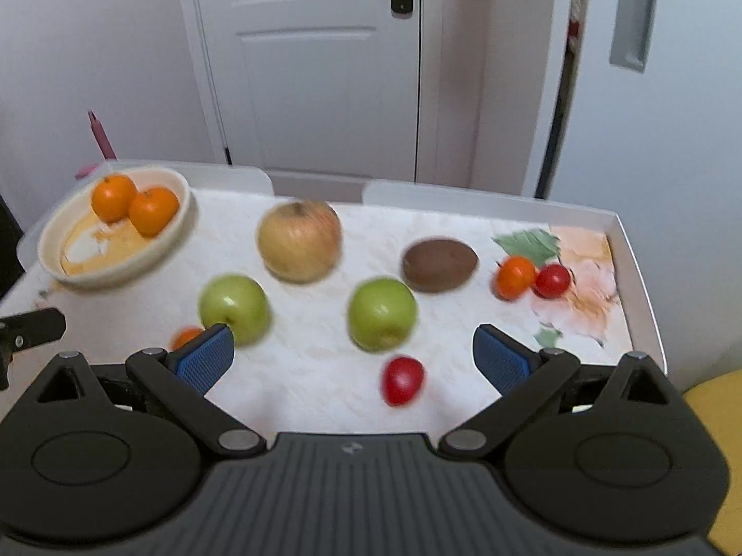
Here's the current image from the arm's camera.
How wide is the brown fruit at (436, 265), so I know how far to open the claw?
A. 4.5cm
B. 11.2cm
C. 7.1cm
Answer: A
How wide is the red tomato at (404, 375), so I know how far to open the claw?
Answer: 2.8cm
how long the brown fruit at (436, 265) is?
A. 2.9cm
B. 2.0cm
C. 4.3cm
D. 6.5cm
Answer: D
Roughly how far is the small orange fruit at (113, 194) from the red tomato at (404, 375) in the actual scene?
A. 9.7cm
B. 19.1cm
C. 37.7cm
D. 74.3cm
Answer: C
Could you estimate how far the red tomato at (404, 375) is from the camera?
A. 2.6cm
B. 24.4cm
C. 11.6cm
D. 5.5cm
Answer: B
